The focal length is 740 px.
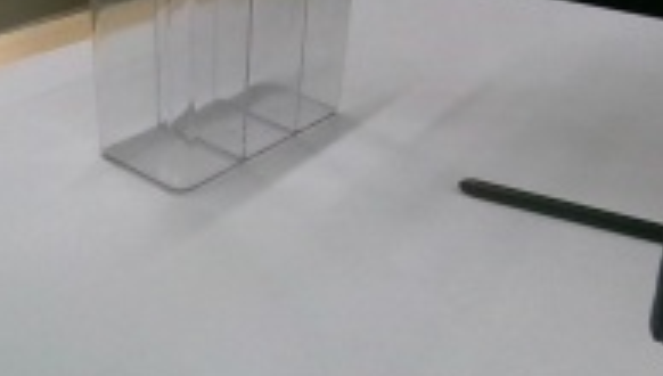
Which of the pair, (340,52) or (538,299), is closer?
(538,299)

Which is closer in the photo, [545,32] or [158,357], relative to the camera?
[158,357]

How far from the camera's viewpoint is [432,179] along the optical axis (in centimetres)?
36.0

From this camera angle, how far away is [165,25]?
290 millimetres

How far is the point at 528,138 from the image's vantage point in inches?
15.94

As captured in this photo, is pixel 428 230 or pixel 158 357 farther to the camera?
pixel 428 230

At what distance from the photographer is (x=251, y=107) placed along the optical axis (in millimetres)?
344

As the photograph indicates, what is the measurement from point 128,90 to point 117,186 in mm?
44

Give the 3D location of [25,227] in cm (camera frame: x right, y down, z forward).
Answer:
(-12.6, 1.7, 29.3)

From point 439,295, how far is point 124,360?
11.7 cm

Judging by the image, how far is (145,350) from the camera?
24.2 centimetres

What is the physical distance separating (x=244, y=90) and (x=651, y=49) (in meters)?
0.331

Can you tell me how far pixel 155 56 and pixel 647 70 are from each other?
1.120ft

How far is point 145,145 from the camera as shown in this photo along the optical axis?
12.80 inches

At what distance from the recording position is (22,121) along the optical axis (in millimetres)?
372

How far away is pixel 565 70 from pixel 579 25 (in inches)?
3.84

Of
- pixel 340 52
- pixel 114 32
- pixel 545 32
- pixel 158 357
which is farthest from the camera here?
pixel 545 32

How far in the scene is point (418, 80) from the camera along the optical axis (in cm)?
46.5

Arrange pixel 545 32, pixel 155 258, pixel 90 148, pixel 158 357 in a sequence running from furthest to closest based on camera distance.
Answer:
1. pixel 545 32
2. pixel 90 148
3. pixel 155 258
4. pixel 158 357

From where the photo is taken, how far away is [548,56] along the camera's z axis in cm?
51.4

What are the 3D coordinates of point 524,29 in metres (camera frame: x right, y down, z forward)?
(0.138, -0.117, 0.563)

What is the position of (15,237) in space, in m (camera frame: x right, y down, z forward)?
(-0.128, 0.020, 0.286)

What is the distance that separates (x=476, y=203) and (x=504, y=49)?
0.693ft
